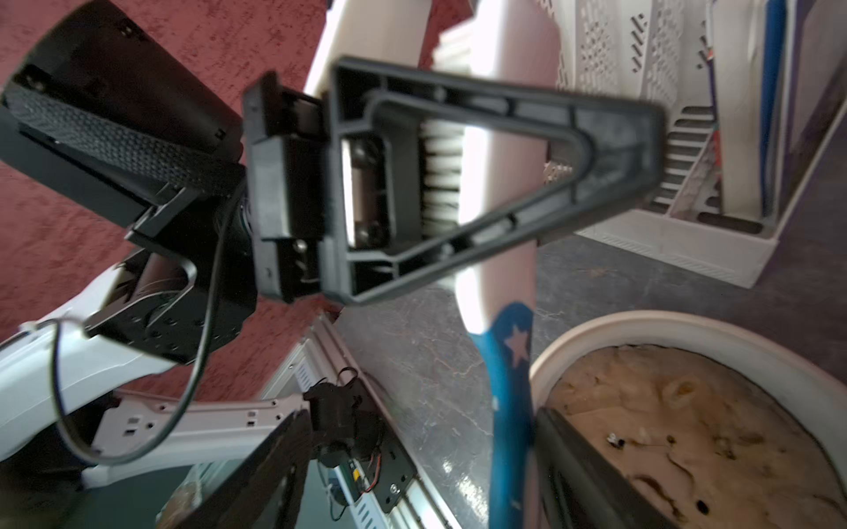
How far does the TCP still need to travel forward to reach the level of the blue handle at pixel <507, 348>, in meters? About 0.005 meters along the axis.
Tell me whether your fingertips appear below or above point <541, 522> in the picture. The fingertips appear above point <541, 522> in the picture.
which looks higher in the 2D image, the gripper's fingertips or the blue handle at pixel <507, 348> In the 2D image, the blue handle at pixel <507, 348> appears higher than the gripper's fingertips.
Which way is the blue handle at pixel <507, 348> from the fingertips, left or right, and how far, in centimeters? 2.6 centimeters right, more or less.
